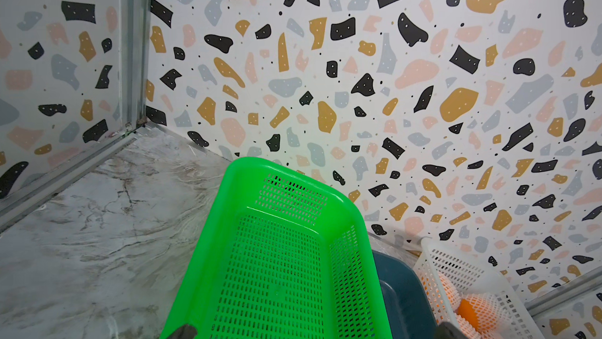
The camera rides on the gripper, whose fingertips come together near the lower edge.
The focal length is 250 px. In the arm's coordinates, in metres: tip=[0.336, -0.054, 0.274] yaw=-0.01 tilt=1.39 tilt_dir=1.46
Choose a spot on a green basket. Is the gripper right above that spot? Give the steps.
Green basket: at (231, 183)
Going straight down, the gripper lands: below the picture
Gap right in the picture ~ -0.055 m
Gap up in the picture ~ 0.262 m
Picture right, in the arm's axes = (cos(yaw), sin(yaw)) = (cos(-0.01), sin(-0.01)) = (1.000, -0.010)
Picture up, in the arm's axes = (-sin(yaw), cos(yaw)) = (0.010, 1.000)
Move = gap right * picture right + gap up * picture up = -0.055 * (1.000, -0.010) + 0.262 * (0.010, 1.000) = (-0.052, 0.263) m
Target = tip + move = (0.336, -0.054) + (-0.052, 0.263) = (0.284, 0.209) m
Distance to move = sqrt((-0.052)**2 + 0.263**2) = 0.268 m
Lined up (within 0.02 m)? 0.268 >= 0.02, so no
